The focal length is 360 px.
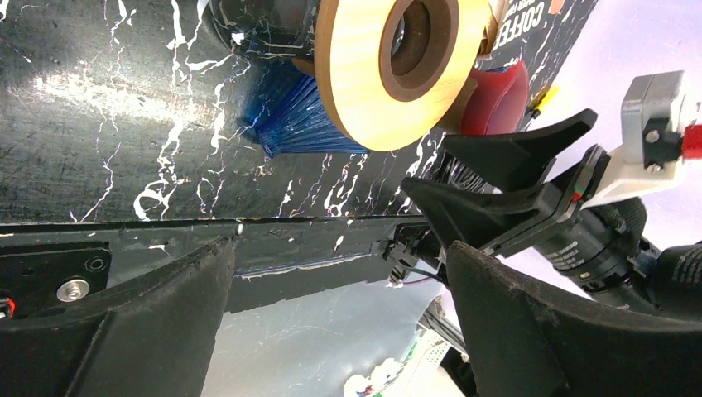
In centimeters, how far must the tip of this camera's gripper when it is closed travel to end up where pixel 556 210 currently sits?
14.1

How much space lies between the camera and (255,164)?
33.1cm

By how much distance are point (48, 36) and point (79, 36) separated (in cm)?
1.4

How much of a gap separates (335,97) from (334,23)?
31 millimetres

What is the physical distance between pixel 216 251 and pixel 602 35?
2.890ft

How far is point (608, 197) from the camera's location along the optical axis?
21.4cm

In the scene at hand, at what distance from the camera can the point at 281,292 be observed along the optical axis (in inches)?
17.93

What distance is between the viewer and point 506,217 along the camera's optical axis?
239mm

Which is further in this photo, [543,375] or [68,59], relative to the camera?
[68,59]

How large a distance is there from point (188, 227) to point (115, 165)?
86 millimetres

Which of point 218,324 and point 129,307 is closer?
point 129,307

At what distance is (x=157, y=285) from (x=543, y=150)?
0.291 metres

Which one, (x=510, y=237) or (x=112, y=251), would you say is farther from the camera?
(x=112, y=251)

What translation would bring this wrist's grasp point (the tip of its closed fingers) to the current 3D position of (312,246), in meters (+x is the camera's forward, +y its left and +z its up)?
(0.307, 0.038, -0.038)

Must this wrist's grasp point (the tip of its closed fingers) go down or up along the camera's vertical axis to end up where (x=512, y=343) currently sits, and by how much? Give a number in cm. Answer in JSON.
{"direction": "down", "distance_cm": 1.9}

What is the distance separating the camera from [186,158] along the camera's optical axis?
0.927 feet

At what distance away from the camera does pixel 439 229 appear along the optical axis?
0.961 feet

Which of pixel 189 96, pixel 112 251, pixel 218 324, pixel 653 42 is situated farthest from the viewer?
pixel 653 42

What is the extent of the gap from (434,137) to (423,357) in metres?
0.899

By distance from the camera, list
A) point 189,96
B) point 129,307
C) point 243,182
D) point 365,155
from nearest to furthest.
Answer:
1. point 129,307
2. point 189,96
3. point 243,182
4. point 365,155

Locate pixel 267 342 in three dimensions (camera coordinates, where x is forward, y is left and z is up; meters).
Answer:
(0.494, 0.106, -0.195)

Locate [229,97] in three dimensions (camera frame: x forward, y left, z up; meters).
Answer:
(0.281, 0.090, 0.083)

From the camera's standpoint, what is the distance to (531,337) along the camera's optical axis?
0.082 m

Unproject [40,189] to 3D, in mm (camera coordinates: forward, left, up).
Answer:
(226, 195, 8)

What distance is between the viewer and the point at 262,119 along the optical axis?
31.2 cm

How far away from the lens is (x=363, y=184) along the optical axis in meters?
0.461

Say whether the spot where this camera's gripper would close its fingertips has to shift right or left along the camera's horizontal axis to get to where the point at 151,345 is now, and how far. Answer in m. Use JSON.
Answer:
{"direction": "left", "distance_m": 0.044}
